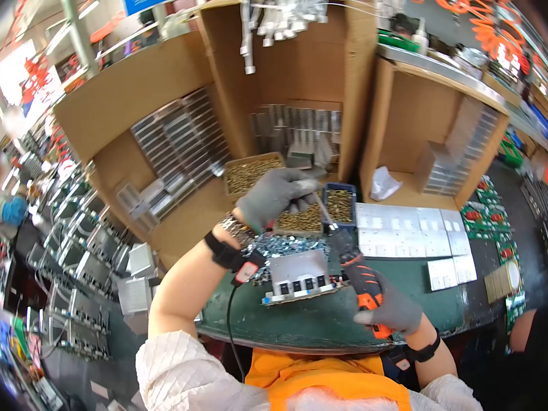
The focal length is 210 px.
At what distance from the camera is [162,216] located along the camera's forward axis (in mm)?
623

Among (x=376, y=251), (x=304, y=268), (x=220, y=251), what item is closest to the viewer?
(x=220, y=251)

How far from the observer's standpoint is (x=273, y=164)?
62.3 centimetres

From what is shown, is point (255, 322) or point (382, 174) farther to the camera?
point (382, 174)

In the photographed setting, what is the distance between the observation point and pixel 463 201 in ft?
1.834

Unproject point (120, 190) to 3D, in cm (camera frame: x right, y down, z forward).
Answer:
(-45.5, -4.2, 50.5)

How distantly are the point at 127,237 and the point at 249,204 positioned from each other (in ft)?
1.786

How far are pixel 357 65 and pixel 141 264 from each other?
0.687 meters

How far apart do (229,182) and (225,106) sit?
0.214 meters

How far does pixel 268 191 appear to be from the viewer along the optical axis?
31.2 cm

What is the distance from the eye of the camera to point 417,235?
51.1cm

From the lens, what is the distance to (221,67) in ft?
1.334

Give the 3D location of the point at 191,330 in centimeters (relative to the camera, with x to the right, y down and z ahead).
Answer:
(-13.2, 20.7, 28.2)

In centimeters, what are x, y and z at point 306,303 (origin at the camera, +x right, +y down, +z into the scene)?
(8.1, 23.8, 46.9)

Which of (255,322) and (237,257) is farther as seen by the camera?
(255,322)

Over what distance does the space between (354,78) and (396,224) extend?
41.5 centimetres

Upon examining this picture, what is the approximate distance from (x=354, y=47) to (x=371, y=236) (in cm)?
45.9

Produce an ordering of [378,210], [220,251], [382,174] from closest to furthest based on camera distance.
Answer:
[220,251], [378,210], [382,174]

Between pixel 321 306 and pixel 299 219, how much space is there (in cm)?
24.0

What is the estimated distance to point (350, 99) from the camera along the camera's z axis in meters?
0.394

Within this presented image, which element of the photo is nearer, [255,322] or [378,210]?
[255,322]

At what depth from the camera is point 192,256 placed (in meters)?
0.292

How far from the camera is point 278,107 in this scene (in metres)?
0.626
